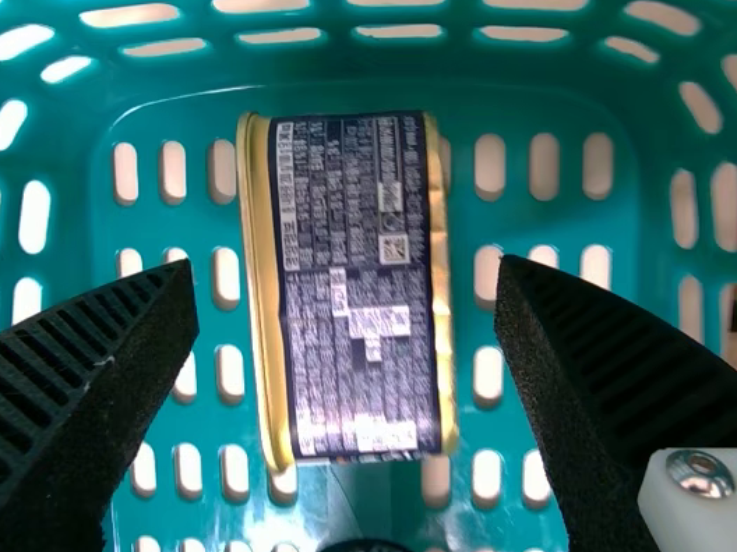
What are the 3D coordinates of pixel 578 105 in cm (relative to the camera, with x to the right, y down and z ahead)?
(6.7, -5.5, 17.2)

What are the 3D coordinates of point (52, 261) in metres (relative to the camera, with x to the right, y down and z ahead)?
(-0.108, -0.005, 0.188)

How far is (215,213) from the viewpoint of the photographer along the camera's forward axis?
189mm

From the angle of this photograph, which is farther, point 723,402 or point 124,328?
point 124,328

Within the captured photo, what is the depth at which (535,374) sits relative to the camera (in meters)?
0.108

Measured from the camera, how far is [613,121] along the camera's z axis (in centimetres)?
17.1

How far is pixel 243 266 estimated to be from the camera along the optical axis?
0.191m

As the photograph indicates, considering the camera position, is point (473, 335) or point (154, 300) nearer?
point (154, 300)

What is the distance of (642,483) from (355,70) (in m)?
0.145

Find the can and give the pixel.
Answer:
[355, 285]

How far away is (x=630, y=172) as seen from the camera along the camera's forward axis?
173mm

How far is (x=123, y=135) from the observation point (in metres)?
0.190

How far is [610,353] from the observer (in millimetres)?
95

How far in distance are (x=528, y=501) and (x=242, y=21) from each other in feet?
0.592

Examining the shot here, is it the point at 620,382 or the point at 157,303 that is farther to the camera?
the point at 157,303

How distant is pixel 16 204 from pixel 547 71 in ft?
0.568

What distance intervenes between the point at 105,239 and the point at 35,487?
13.6 cm

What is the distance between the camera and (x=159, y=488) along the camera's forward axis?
0.205 meters
